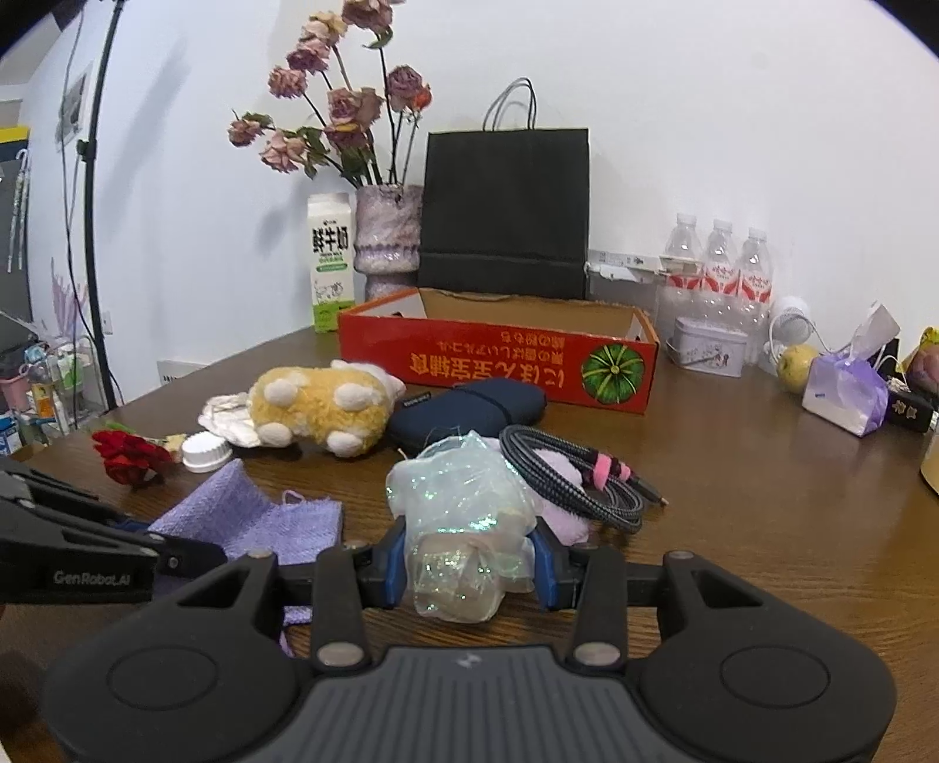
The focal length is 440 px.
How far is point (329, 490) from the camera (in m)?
0.27
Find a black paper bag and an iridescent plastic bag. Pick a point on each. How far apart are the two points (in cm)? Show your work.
Black paper bag: at (506, 199), depth ≈ 56.8 cm
Iridescent plastic bag: at (468, 507), depth ≈ 12.1 cm
Gap in the image plane ≈ 34.9 cm
Depth gap = 56.8 − 12.1 = 44.7 cm
Total distance = √(gap in the image plane² + depth gap²) = √(34.9² + 44.7²) = 56.7 cm
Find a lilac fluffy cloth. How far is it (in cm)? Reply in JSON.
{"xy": [572, 528], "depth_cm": 19.6}
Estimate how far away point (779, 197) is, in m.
0.51
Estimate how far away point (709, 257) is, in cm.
58.0
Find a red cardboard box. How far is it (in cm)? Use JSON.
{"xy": [588, 353], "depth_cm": 38.4}
